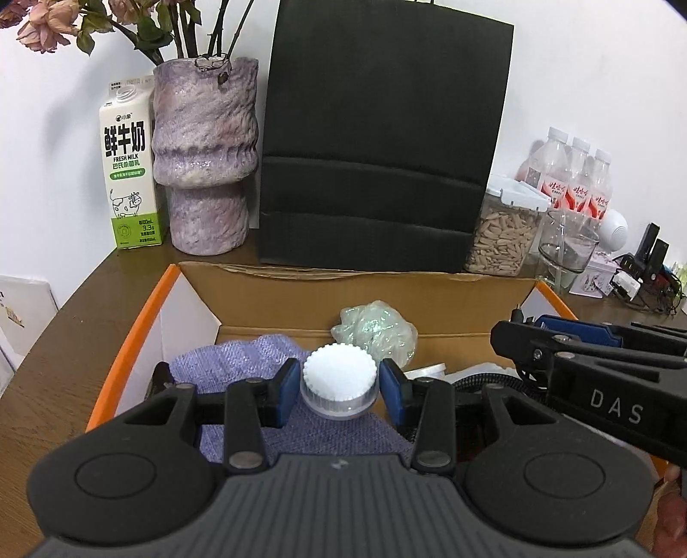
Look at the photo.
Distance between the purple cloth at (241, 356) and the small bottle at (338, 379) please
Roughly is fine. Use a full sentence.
Going straight from the purple cloth at (241, 356) to the small bottle at (338, 379) covers 7 cm.
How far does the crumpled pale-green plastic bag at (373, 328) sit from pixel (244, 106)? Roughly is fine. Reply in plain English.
Straight-line distance, pixel (244, 106) to the crumpled pale-green plastic bag at (373, 328): 28 cm.
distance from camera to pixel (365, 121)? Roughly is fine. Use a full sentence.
The distance from the camera to pixel (365, 121) is 30 cm.
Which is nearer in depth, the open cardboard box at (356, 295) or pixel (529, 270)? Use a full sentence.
Of the open cardboard box at (356, 295) and pixel (529, 270), the camera is closer to the open cardboard box at (356, 295).
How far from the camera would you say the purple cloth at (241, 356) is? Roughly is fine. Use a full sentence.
In camera coordinates, the purple cloth at (241, 356) has a depth of 18 cm.
